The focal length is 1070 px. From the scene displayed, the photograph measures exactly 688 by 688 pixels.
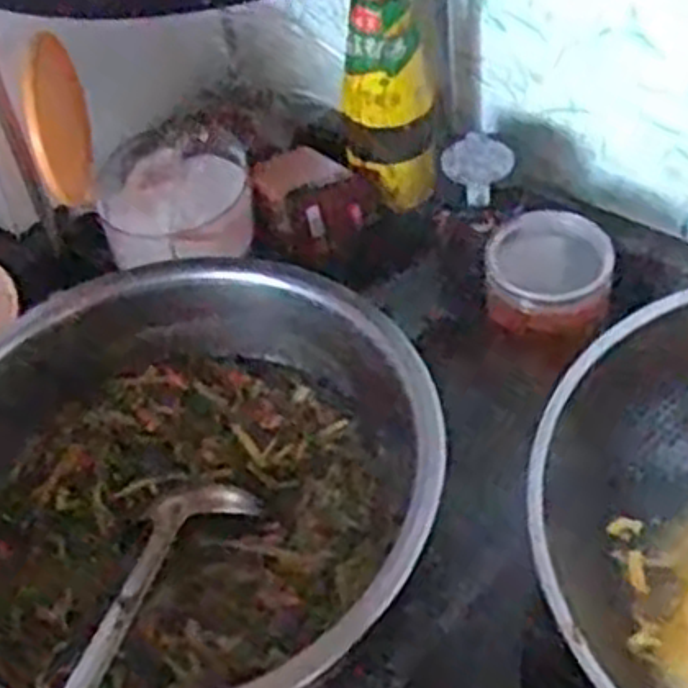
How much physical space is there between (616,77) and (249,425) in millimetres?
350

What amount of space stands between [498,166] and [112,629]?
40.6cm

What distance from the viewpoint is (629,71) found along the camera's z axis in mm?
726

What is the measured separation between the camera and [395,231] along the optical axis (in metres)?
0.830

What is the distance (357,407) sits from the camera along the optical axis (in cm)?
72.0

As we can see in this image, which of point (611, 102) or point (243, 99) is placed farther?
point (243, 99)

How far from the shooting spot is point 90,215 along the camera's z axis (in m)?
0.866

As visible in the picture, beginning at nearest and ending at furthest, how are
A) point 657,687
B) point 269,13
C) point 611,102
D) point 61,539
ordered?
point 657,687 → point 61,539 → point 611,102 → point 269,13

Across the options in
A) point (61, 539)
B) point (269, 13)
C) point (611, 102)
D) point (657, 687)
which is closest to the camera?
point (657, 687)

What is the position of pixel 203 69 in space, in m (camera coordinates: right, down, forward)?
(-0.122, -0.238, 0.907)

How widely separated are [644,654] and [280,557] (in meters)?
0.220

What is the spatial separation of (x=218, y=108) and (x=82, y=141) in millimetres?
132

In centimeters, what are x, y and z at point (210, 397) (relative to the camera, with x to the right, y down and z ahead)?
(-9.2, 3.6, 73.9)

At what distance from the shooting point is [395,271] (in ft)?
2.737

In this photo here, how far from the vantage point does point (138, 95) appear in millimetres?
885

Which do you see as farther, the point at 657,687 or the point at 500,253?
the point at 500,253

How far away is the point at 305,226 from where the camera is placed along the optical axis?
81.1 centimetres

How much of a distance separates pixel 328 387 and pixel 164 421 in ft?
0.373

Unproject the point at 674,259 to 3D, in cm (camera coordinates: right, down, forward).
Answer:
(25.0, -6.5, 81.1)

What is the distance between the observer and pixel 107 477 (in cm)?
70.7

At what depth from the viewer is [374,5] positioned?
72.7 centimetres

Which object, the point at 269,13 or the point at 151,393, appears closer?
the point at 151,393

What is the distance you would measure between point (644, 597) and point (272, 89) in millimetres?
569
